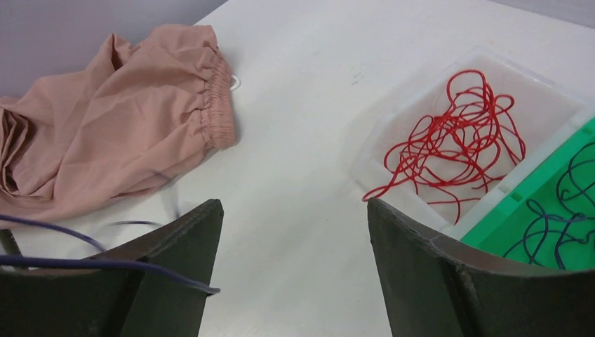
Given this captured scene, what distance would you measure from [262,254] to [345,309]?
97mm

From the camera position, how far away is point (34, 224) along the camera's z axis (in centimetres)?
37.3

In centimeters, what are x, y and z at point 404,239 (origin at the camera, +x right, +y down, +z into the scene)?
(3.5, 2.3, 9.8)

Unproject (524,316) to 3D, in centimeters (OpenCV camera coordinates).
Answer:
(3.9, 2.5, 5.2)

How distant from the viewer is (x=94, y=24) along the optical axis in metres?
0.478

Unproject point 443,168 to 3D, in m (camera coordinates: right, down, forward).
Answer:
(0.158, -0.001, 0.325)

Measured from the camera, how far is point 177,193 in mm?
371

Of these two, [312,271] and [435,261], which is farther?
[312,271]

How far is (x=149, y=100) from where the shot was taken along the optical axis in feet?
1.244

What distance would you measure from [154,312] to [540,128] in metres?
0.356

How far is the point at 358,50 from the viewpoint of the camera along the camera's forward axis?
45.1cm

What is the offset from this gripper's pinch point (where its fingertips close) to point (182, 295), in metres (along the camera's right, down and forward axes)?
(-0.036, 0.024, -0.051)

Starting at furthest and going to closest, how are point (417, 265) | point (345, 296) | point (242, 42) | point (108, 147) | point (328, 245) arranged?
point (242, 42) > point (108, 147) > point (328, 245) > point (345, 296) > point (417, 265)

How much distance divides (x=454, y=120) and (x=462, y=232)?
0.135m

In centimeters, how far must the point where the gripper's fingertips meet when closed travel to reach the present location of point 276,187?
20.5

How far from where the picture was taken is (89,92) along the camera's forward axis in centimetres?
40.6

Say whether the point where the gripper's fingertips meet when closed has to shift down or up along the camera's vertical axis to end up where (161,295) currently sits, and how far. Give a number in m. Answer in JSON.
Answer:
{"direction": "down", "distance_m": 0.018}

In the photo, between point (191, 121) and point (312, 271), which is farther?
point (191, 121)

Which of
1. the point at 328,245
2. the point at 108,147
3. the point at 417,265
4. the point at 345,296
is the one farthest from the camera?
the point at 108,147

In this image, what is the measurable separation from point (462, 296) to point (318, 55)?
1.451 ft

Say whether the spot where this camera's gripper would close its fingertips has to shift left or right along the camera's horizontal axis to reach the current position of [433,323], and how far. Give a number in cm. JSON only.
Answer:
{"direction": "right", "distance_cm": 3.7}

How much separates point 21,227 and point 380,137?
450 mm

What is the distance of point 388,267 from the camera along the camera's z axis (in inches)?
4.57

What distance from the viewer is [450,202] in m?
0.302

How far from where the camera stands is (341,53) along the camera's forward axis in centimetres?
45.3

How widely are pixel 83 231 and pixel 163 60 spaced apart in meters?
0.233

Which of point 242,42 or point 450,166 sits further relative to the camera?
point 242,42
